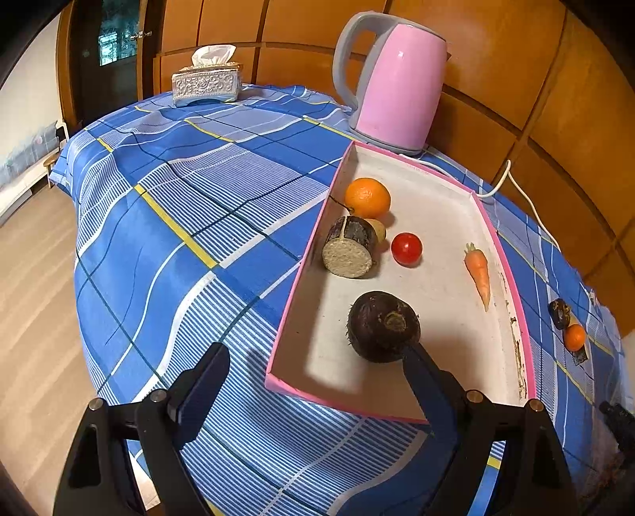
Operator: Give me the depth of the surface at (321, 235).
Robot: about 17.4 centimeters
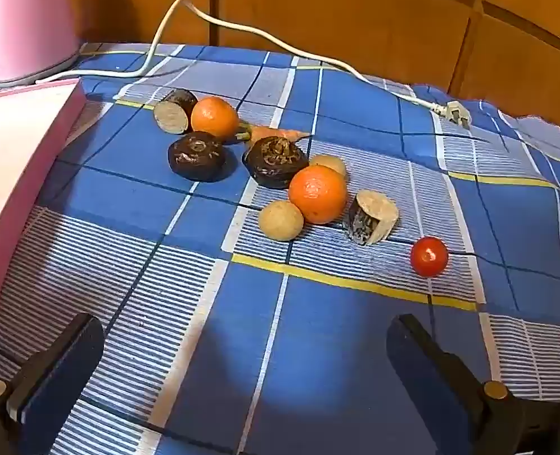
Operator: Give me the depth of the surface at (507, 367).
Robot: about 16.7 centimeters
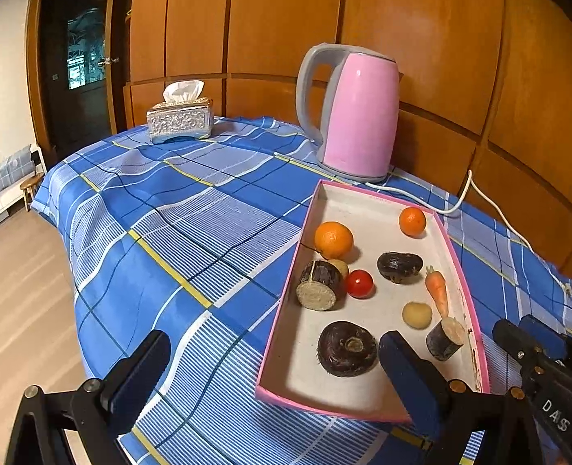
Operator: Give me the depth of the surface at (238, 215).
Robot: about 32.5 centimeters
